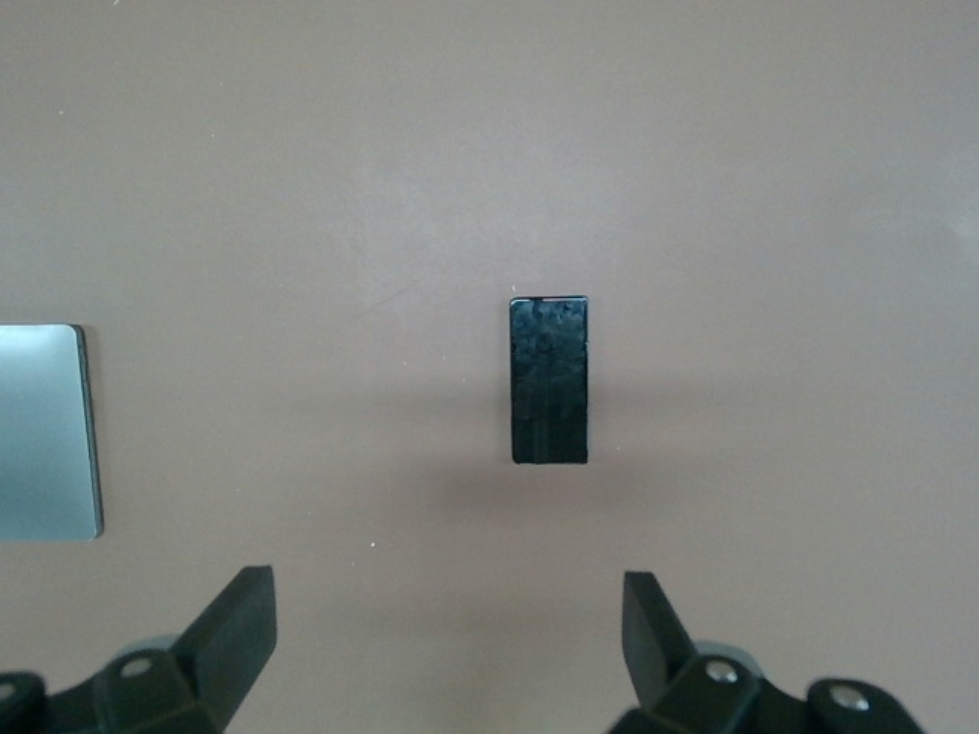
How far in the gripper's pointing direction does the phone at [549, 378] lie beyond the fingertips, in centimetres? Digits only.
39.3
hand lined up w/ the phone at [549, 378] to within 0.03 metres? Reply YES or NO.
NO
